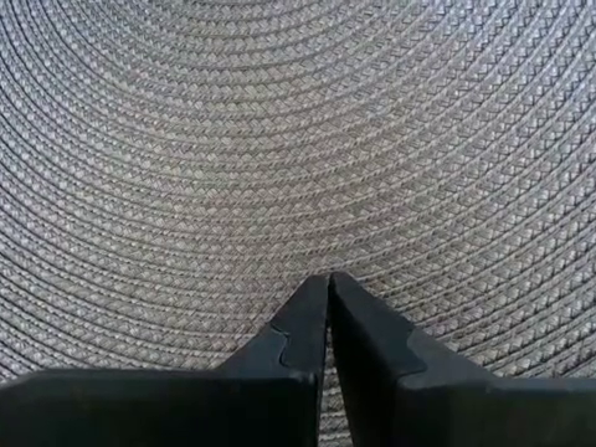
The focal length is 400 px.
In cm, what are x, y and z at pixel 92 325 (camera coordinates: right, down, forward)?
(-6.2, 3.1, 11.9)

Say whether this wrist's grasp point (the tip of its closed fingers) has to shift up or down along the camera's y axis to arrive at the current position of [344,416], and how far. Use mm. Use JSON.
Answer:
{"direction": "down", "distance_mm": 31}

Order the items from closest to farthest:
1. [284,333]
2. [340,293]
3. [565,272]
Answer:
[284,333] → [340,293] → [565,272]

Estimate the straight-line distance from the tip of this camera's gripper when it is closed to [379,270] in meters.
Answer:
0.017

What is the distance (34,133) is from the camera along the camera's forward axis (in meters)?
0.132

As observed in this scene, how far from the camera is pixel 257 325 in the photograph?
115mm

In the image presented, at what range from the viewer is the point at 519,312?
0.110 meters

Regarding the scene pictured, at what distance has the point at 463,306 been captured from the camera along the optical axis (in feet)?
0.365

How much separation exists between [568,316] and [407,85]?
3.11 inches

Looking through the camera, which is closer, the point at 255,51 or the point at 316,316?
the point at 316,316

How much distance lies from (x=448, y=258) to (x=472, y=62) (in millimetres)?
59

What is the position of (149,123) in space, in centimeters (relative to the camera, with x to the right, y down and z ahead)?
(-4.8, -3.2, 12.9)

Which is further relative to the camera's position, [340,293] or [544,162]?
[544,162]

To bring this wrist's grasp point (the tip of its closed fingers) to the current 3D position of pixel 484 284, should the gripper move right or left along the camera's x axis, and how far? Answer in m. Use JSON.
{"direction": "right", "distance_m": 0.043}

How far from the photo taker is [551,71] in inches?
4.61

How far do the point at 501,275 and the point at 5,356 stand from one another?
149 millimetres

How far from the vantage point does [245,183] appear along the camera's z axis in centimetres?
12.2

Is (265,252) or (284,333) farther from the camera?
(265,252)

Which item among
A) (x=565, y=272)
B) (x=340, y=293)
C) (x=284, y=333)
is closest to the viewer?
(x=284, y=333)

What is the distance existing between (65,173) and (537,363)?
0.151m

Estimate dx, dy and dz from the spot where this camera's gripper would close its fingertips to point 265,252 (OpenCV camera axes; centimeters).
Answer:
(-1.8, -1.2, 0.8)

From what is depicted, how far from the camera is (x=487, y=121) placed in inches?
4.62

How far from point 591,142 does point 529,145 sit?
0.056ft

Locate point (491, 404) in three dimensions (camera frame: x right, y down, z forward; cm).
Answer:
(1.7, 1.6, 3.5)

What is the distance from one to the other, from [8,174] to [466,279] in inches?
5.80

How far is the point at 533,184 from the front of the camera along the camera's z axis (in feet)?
0.374

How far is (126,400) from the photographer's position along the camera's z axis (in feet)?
0.113
